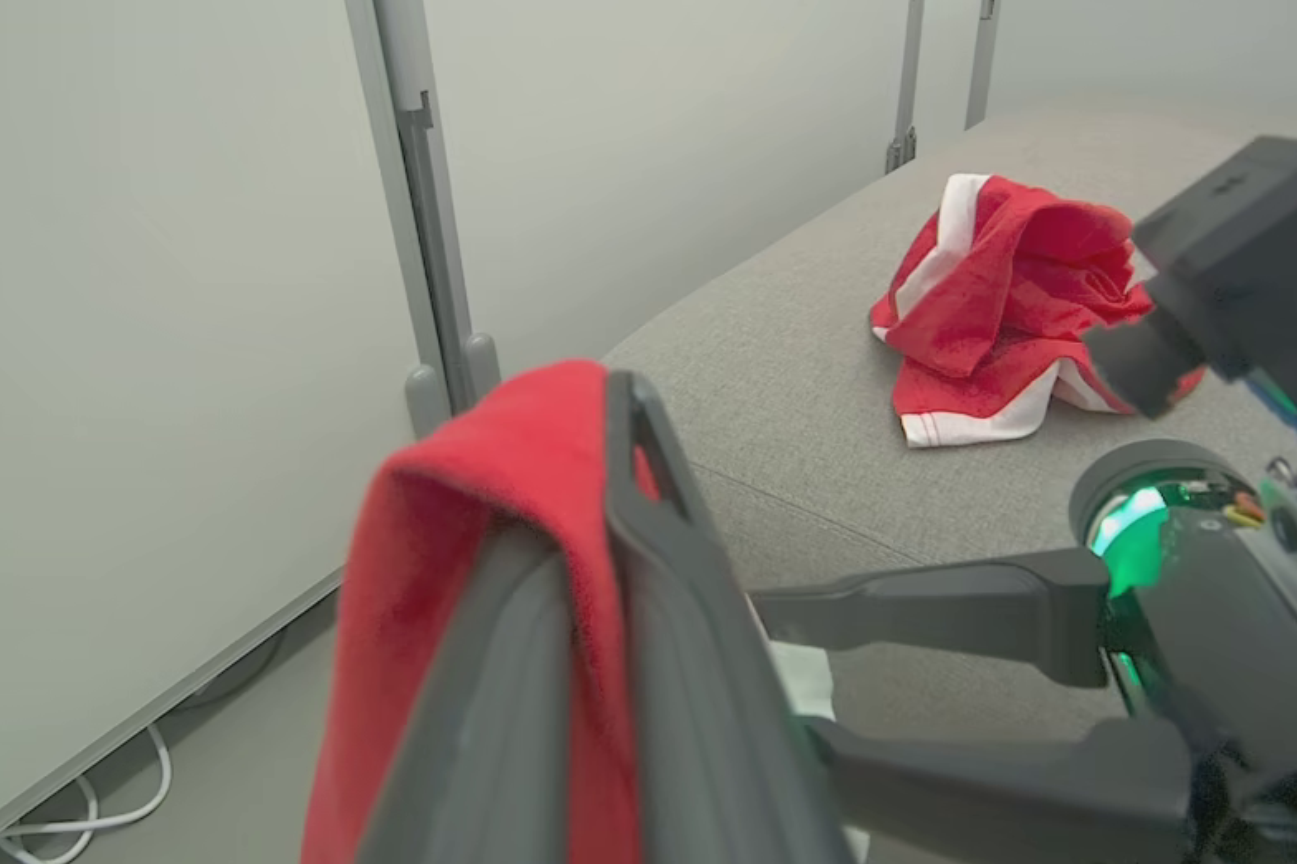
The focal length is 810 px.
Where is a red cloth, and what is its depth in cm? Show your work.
Location: (1011, 278)
Edges: (977, 175), (1038, 426)
Size in the image = sqrt((1038 - 977)^2 + (426 - 175)^2) = 258 px
Real size ≈ 14.4 cm
Depth = focal length * real size / size in the image = 810 * 14.4 / 258 = 45.2 cm
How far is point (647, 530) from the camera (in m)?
0.074
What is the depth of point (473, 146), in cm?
79.0
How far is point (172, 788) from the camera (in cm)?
68.9
